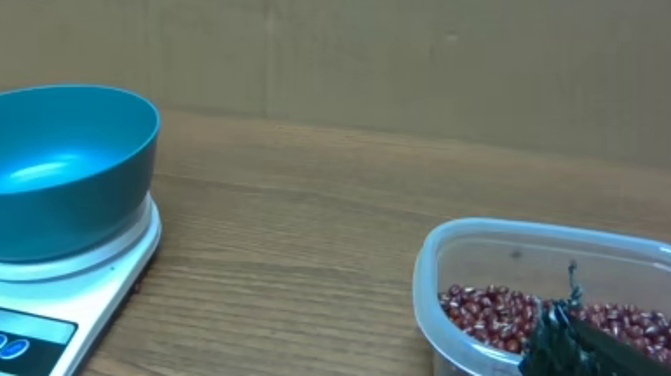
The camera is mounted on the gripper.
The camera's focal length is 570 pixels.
Query: How big is the gap between the gripper tips and the platform at (101,293)? Tell me briefly.
Result: The platform at (101,293) is located 11.1 inches from the end effector's fingertips.
